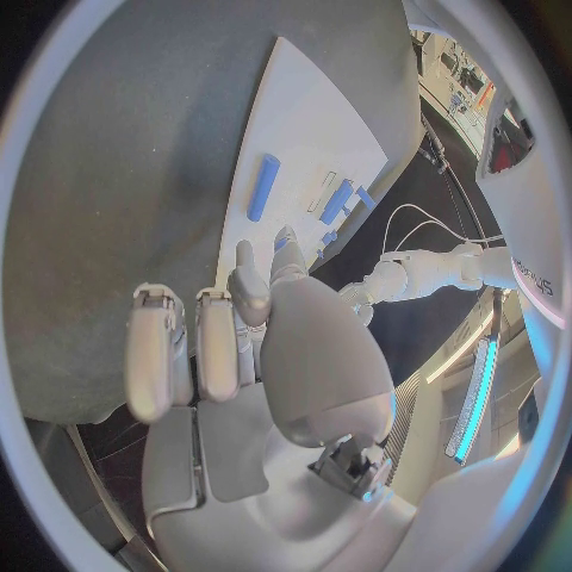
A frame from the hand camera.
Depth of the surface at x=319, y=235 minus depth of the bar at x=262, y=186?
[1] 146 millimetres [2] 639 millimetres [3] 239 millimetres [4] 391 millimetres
[3]
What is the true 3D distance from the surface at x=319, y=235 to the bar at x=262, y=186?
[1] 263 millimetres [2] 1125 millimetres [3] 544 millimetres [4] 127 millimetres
[1]
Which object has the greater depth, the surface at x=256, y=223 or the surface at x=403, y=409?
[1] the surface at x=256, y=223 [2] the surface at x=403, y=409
[2]
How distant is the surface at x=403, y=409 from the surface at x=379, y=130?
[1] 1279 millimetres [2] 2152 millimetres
[2]
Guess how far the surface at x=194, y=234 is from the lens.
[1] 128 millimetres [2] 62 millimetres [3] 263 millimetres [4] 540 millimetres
[1]
